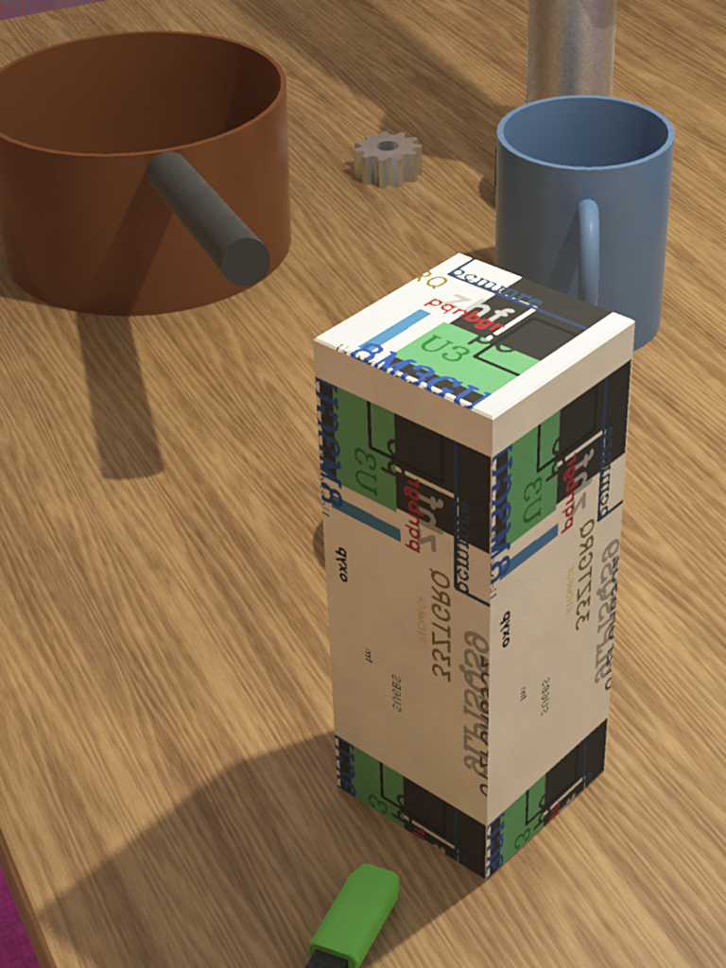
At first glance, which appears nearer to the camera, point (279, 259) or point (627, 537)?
point (627, 537)

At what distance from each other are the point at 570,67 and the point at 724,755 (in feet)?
1.50

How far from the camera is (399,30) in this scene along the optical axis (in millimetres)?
1285

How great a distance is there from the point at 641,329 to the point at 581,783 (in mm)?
322

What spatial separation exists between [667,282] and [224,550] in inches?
12.78

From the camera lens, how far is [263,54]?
1009 millimetres

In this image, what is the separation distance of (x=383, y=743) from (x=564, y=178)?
1.104 feet

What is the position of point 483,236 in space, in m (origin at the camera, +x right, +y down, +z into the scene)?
(0.069, -0.142, 1.025)

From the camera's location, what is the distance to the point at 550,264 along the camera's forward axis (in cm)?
88.4

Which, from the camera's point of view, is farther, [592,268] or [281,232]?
[281,232]

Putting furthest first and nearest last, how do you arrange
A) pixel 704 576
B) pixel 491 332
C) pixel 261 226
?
pixel 261 226
pixel 704 576
pixel 491 332

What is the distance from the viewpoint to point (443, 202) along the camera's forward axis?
1.06 meters

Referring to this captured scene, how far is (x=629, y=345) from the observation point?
563 mm

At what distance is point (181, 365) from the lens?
921 mm

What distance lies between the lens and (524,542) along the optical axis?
55.9 cm

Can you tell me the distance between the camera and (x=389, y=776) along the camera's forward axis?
64.2 cm

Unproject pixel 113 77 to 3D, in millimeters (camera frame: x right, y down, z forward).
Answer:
(-147, -240, 1054)
